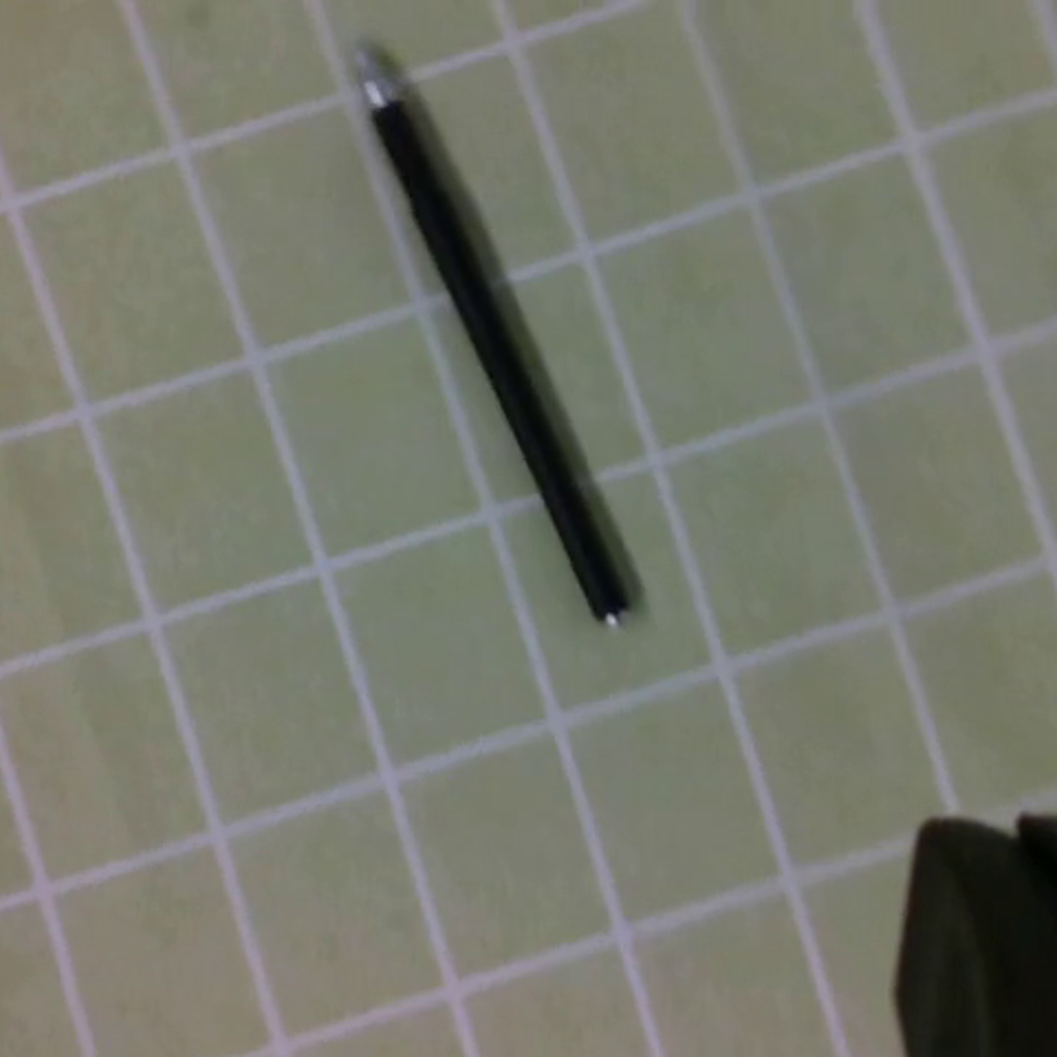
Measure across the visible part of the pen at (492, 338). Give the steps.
Real span ≈ 13.3 cm
Edges: (362, 45), (618, 622)
Span in pixels = √((618 − 362)² + (622 − 45)²) = 631 px
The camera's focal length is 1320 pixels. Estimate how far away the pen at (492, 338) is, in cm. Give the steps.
Depth = focal length × real span / span in pixels = 1320 × 13.3 / 631 = 27.8 cm
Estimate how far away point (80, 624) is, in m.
0.278
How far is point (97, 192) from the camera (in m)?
0.278
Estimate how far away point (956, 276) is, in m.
0.287
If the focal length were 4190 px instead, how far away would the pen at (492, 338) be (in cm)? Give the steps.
Depth = focal length × real span / span in pixels = 4190 × 13.3 / 631 = 88.3 cm
